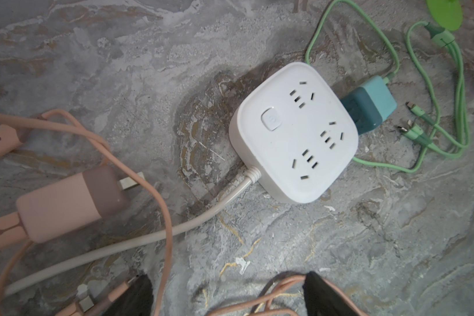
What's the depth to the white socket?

16.1 centimetres.

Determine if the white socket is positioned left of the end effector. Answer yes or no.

No.

